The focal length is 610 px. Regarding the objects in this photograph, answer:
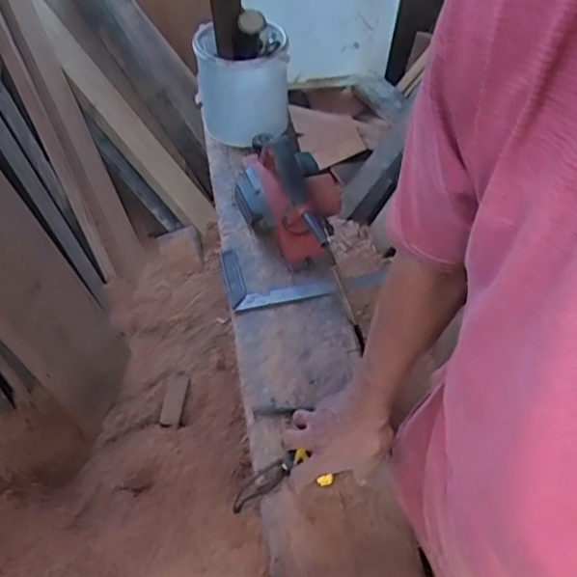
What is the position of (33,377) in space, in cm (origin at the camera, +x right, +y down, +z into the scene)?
(-45.8, 16.0, 109.1)

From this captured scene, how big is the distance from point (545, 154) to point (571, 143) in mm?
14

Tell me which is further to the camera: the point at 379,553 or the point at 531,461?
the point at 379,553

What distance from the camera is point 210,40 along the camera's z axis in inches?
48.88

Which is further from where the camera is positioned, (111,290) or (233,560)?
(111,290)

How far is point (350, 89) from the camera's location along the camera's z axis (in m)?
2.29

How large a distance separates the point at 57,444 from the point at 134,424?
0.14m

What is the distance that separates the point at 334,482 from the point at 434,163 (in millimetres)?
520

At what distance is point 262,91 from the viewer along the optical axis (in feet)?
4.03

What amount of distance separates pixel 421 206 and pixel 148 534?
2.386 feet

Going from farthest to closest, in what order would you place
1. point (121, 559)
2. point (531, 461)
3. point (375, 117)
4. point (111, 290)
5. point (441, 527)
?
point (375, 117) > point (111, 290) > point (121, 559) > point (441, 527) > point (531, 461)

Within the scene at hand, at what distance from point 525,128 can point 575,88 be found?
0.089 ft

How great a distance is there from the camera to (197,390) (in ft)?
3.87

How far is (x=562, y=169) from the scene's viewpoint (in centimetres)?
24.9

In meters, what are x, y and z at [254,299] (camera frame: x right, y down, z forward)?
(-0.055, 0.018, 0.979)

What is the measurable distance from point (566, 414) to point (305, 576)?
499 millimetres

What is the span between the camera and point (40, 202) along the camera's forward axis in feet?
4.23

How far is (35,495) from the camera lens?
0.98 m

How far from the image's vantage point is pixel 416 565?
27.76 inches

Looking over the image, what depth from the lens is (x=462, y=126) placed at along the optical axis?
302mm

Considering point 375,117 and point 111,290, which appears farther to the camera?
point 375,117

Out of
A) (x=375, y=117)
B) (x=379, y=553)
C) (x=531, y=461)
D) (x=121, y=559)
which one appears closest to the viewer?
(x=531, y=461)

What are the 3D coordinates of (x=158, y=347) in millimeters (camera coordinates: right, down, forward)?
(-290, 133, 1359)
